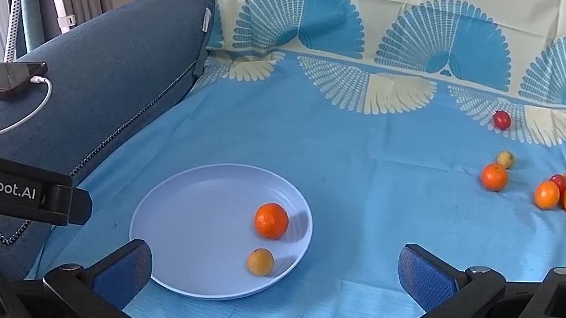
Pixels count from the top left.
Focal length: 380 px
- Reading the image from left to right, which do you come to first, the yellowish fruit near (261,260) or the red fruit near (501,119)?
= the yellowish fruit
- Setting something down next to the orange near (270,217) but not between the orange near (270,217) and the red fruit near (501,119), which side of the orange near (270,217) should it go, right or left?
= left
